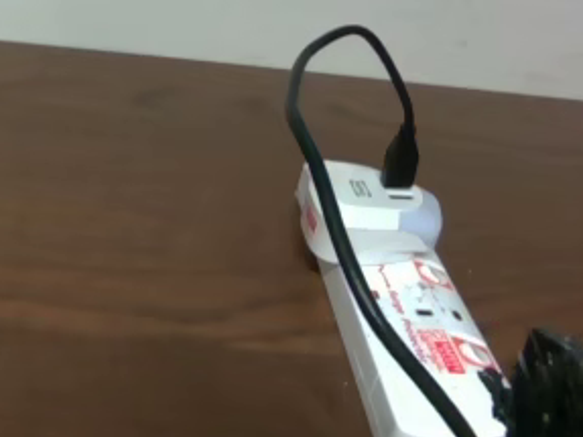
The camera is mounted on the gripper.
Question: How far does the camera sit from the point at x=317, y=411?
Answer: About 30.5 cm.

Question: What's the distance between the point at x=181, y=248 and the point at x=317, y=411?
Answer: ~12.1 cm

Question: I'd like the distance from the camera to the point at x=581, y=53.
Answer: 67.6 cm, roughly.

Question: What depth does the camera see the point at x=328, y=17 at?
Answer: Roughly 60.0 cm from the viewpoint.

